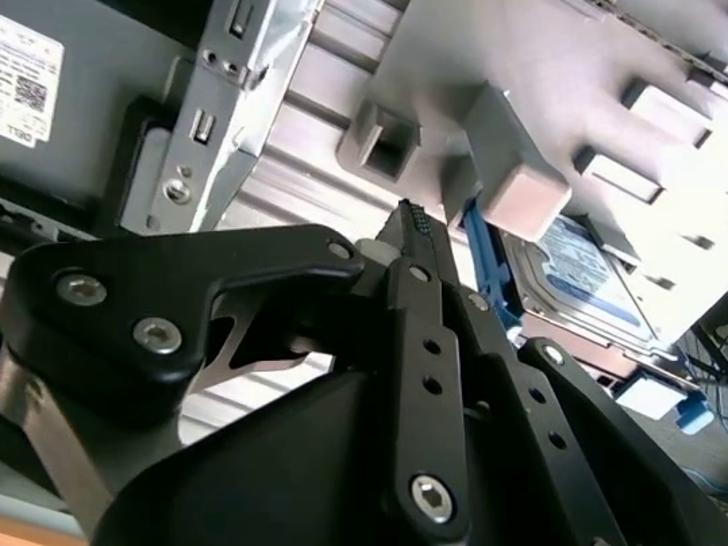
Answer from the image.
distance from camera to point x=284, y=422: 7.4 cm
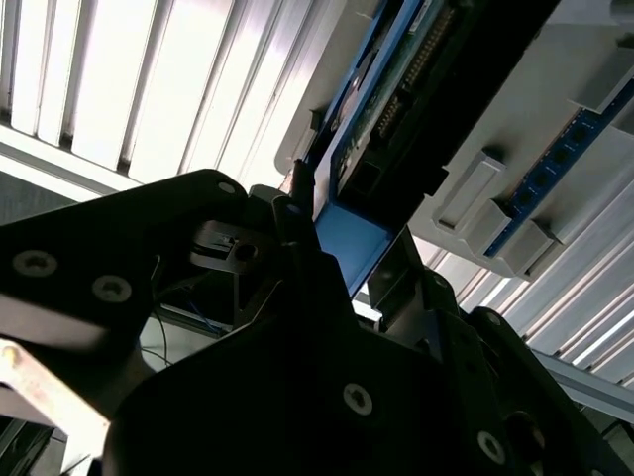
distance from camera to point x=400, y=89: 9.8 cm
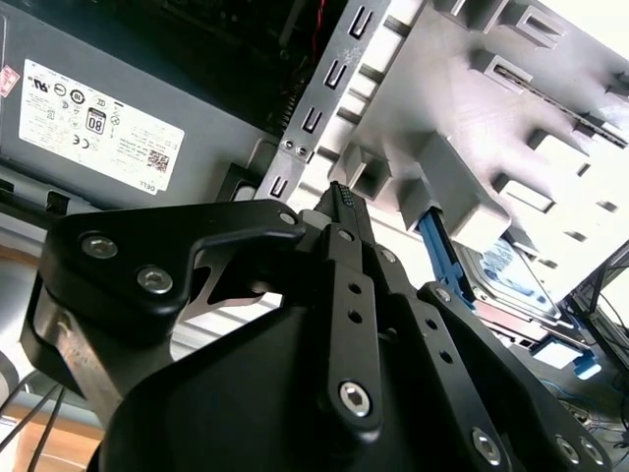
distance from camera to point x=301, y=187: 37.9 cm
